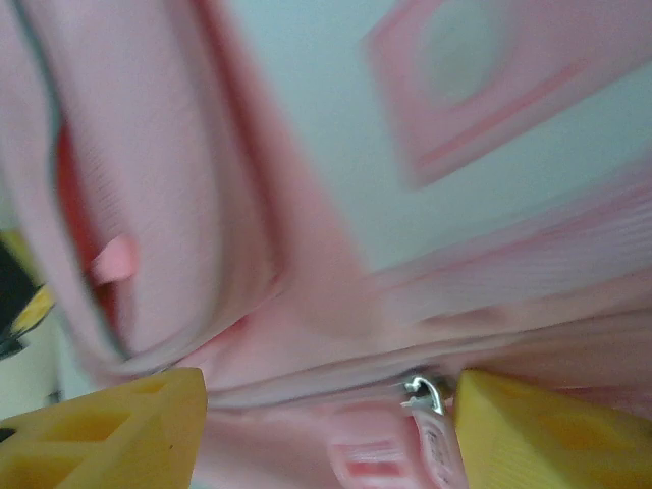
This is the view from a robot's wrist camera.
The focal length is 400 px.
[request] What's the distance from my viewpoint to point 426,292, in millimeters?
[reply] 83
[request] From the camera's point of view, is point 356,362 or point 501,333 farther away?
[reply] point 356,362
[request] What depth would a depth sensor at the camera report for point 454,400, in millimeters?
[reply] 93
